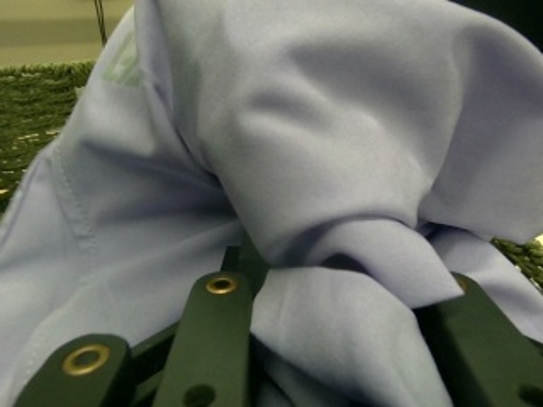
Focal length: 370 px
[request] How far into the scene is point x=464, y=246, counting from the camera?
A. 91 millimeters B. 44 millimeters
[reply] A. 91 millimeters
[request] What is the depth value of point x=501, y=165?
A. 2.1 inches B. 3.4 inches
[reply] B. 3.4 inches
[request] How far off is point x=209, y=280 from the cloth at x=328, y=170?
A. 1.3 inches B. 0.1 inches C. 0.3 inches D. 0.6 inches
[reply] A. 1.3 inches
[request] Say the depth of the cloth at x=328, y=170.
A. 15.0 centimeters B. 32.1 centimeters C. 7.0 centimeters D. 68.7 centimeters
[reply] C. 7.0 centimeters
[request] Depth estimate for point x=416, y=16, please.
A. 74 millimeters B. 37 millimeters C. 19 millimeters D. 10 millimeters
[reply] A. 74 millimeters
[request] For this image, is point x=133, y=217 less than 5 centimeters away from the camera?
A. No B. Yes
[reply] A. No
